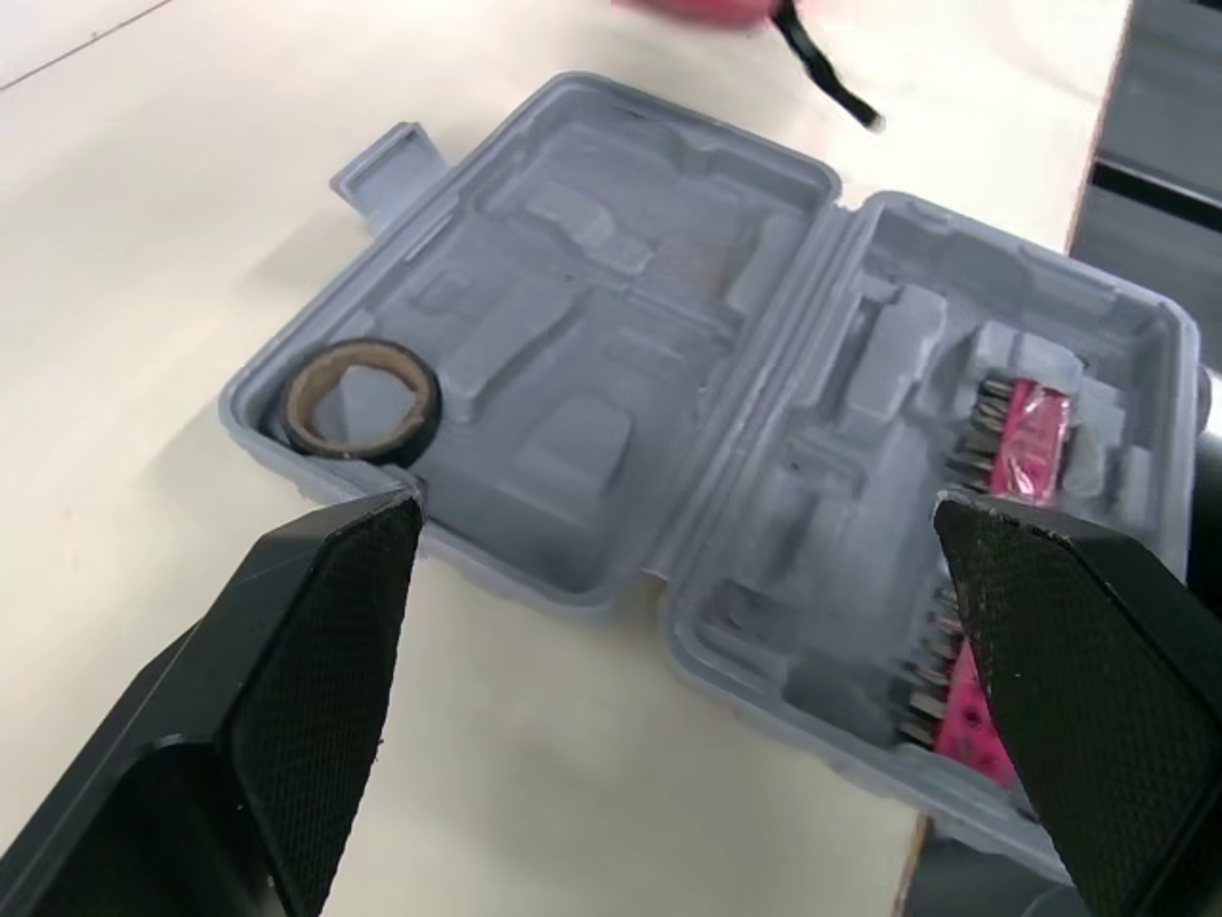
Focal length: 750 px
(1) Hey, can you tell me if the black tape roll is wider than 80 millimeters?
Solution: no
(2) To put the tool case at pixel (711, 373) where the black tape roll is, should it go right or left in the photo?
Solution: left
